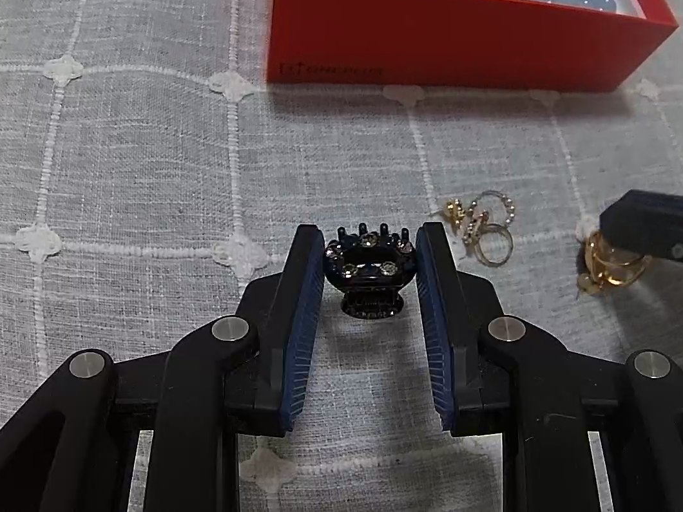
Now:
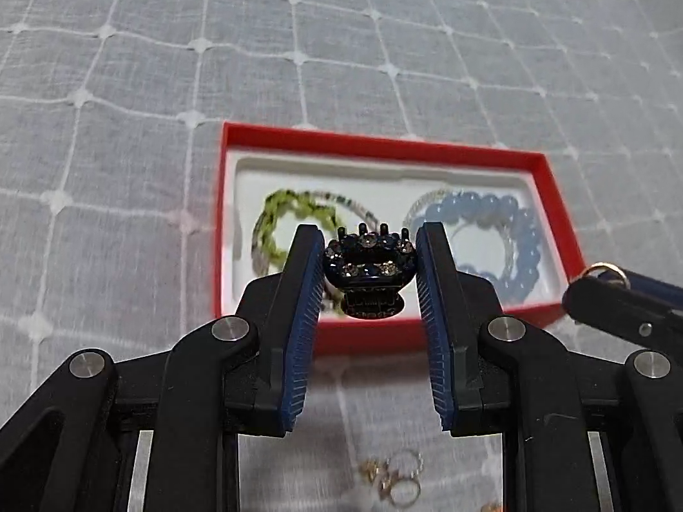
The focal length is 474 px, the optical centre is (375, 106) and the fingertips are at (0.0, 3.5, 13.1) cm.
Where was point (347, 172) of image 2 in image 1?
out of view
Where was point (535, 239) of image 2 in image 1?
out of view
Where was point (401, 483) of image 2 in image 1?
[490, 234]
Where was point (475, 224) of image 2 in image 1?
out of view
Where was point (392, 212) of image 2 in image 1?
out of view
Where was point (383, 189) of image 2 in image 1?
out of view
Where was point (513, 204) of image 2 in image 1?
out of view
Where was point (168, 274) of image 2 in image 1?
[218, 5]
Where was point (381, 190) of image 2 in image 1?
out of view
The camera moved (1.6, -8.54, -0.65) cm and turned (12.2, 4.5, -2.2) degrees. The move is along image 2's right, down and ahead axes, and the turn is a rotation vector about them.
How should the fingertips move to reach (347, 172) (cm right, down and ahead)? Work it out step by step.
Match in image 1: out of view, so can't triangulate
Depth by eye: about 23.1 cm
Right of the camera = (x - centre x) * depth / focal length = (347 - 375) * 23.1 / 474 = -1.4 cm
Down from the camera = (y - centre y) * depth / focal length = (172 - 106) * 23.1 / 474 = 3.2 cm
Offset = (right, down, depth) - fingertips = (-1.4, 3.2, 23.1) - (0.0, 3.5, 13.1) = (-1.4, -0.3, 10.0) cm
Between the fingers? no
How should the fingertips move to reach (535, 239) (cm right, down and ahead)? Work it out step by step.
Match in image 1: out of view, so can't triangulate
Depth by eye: about 23.8 cm
Right of the camera: about 8.6 cm
Down from the camera: about 7.2 cm
Offset = (right, down, depth) - fingertips = (8.6, 7.2, 23.8) - (0.0, 3.5, 13.1) = (8.6, 3.7, 10.7) cm
Between the fingers? no
